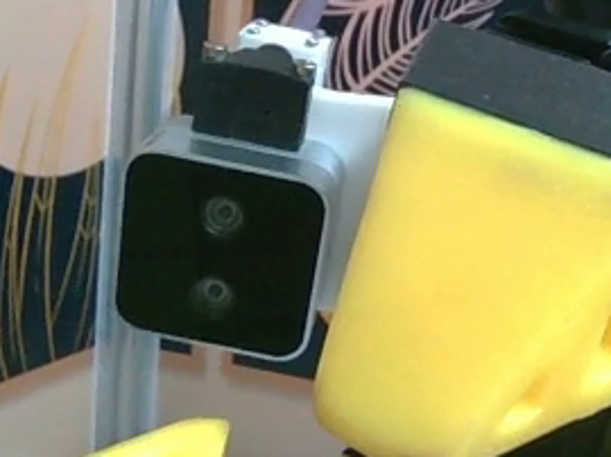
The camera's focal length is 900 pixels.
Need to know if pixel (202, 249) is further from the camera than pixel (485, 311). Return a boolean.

True

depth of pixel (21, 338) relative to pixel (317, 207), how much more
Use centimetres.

Approximately 59.4 cm.

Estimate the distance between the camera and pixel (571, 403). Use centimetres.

Approximately 9.4 cm.

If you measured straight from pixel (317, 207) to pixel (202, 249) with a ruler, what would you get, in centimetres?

Approximately 2.5 cm.

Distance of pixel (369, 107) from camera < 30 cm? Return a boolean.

True

